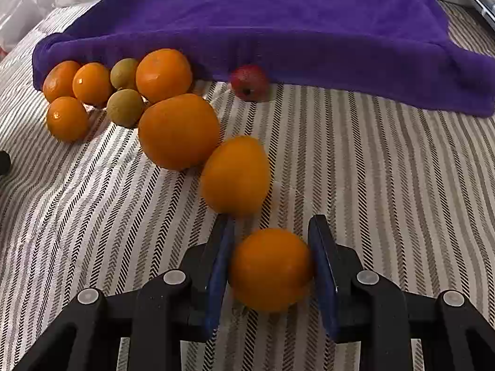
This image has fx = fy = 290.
- If the small orange located at x=271, y=270 and the small red fruit located at x=249, y=82 were slid sideways until both sat on one line of sight from the camera, which would be hidden behind the other, the small red fruit located at x=249, y=82 or the small orange located at x=271, y=270?
(A) the small orange (B) the small red fruit
- B
- To touch the small orange located at x=271, y=270, would the camera have to travel farther than the small red fruit located at x=249, y=82 is from it?
(A) yes (B) no
- B
- With y measured upward from the image's bottom edge, is the y of the small orange located at x=271, y=270 less than the y of the small red fruit located at x=249, y=82?
(A) no (B) yes
- B
